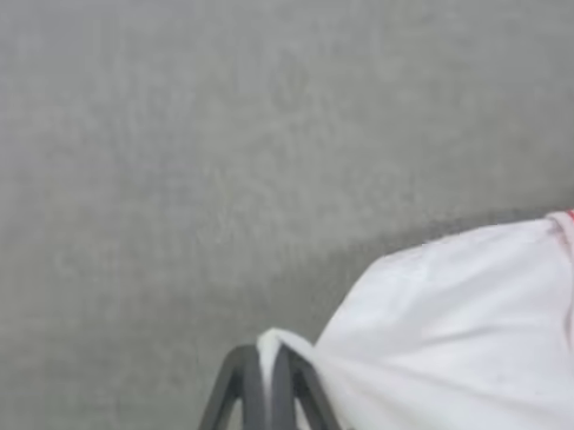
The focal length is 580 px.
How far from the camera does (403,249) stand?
0.22 meters

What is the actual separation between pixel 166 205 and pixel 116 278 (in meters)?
0.04

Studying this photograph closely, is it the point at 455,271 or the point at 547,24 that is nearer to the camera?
the point at 455,271

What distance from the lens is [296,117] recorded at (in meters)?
0.24

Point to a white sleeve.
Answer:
[495, 397]

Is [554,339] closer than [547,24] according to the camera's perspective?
Yes

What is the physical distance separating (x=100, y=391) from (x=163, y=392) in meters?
0.02

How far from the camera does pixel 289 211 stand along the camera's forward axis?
0.22 m

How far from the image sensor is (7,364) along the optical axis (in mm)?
197

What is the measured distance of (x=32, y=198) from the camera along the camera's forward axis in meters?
0.23

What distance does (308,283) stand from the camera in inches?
8.29

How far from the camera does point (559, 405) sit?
184 millimetres

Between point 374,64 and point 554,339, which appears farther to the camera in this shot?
point 374,64

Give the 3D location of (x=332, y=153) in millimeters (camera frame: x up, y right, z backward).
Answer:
(24, 17, -235)

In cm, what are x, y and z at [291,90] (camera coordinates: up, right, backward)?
(5.2, 0.0, -24.8)

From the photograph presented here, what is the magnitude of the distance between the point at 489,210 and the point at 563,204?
30 millimetres

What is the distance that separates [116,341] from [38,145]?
0.09 m

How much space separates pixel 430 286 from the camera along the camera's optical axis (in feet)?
0.65
